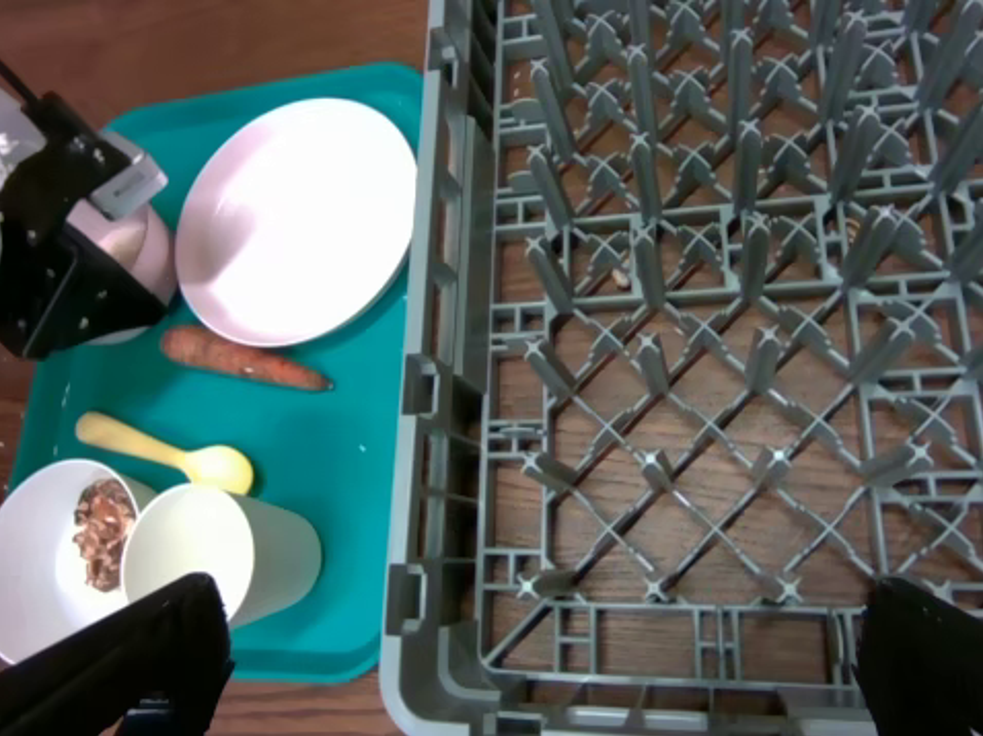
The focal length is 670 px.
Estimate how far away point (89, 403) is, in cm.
47.6
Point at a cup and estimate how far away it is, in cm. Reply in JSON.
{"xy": [214, 533], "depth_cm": 33.4}
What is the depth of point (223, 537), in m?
0.332
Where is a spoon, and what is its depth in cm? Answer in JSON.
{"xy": [214, 465], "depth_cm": 42.2}
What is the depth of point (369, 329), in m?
0.436
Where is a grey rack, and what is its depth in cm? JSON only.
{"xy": [805, 346], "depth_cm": 36.2}
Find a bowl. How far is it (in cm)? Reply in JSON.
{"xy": [38, 599], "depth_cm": 41.4}
